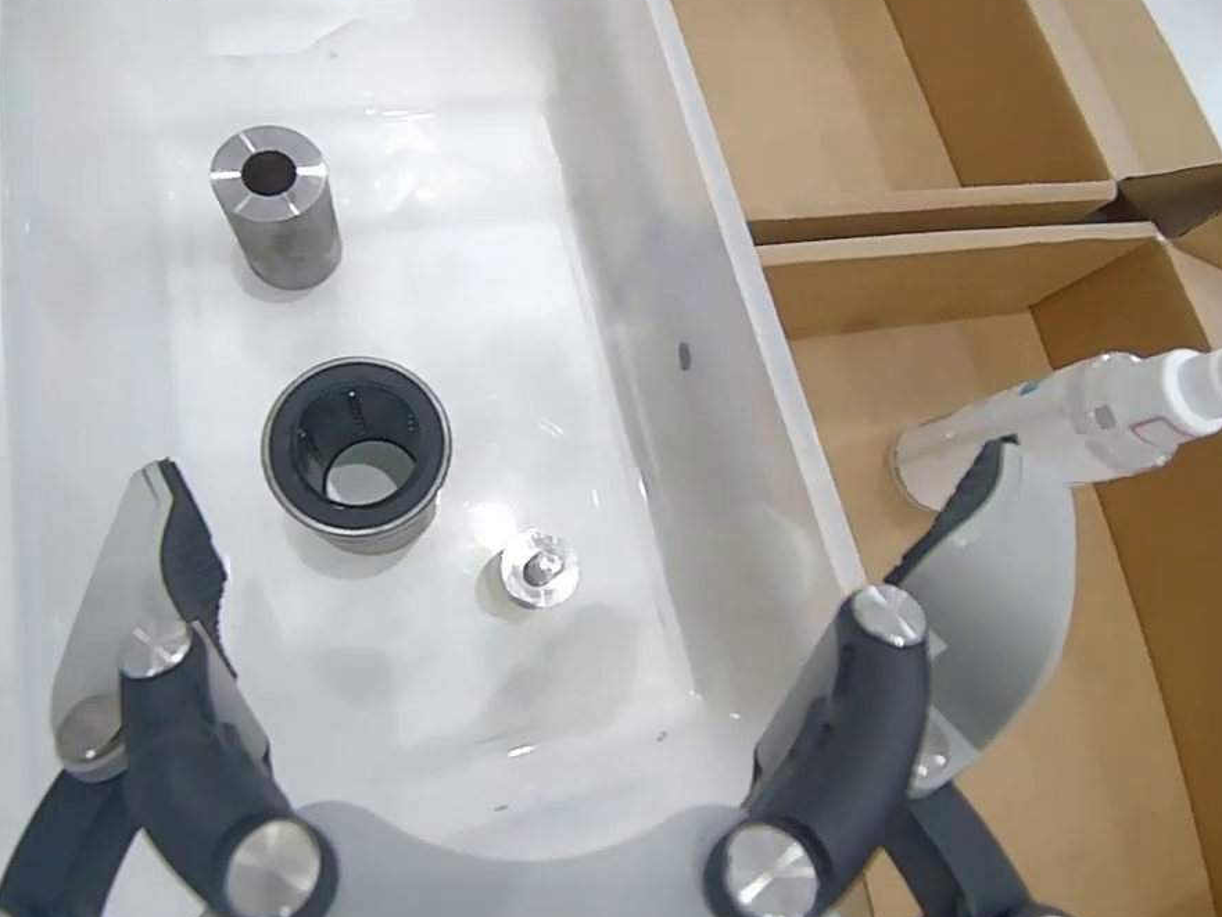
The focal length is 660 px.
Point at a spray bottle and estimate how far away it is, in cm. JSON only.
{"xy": [1128, 390], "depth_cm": 18.7}
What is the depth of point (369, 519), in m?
0.18
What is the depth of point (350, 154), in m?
0.28
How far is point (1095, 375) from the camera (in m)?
0.20
